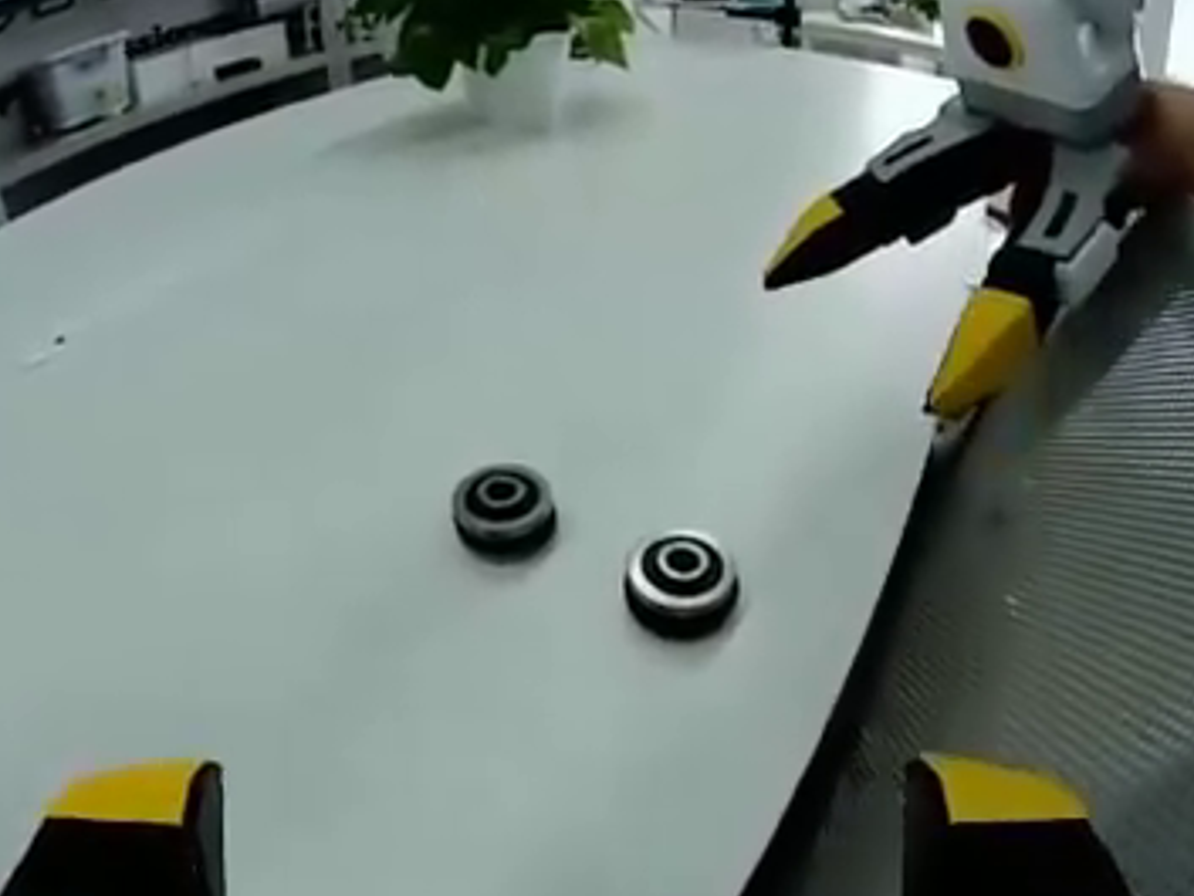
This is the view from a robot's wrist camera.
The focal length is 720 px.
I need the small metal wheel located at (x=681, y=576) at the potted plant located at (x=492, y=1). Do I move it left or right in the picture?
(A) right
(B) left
B
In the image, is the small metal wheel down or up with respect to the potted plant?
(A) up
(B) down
B
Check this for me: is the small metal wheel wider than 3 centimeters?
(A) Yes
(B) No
A
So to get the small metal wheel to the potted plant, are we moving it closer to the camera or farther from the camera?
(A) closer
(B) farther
B
